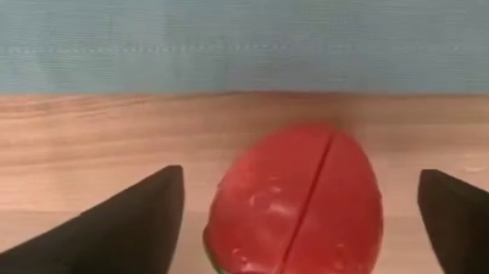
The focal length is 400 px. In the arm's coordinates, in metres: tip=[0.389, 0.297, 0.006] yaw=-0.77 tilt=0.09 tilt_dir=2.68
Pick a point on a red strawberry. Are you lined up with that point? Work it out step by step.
Red strawberry: at (293, 229)
Where the gripper would land: (308, 180)
Offset right in the image ≈ -0.003 m
Offset up in the image ≈ 0.005 m (measured parallel to the ground, though from here the point appears below the landing spot)
Image right, in the arm's axes = (cos(yaw), sin(yaw)) = (cos(-0.77), sin(-0.77)) = (0.718, -0.696)
Image up, in the arm's axes = (-sin(yaw), cos(yaw)) = (0.696, 0.718)
Move = offset right · image right + offset up · image up = -0.003 · (0.718, -0.696) + 0.005 · (0.696, 0.718) = (0.001, 0.006) m
Goal = tip + move = (0.389, 0.297) + (0.001, 0.006) = (0.390, 0.303) m
Length of the move = √(0.001² + 0.006²) = 0.006 m
Lined up (within 0.02 m)? 0.006 < 0.02, so yes
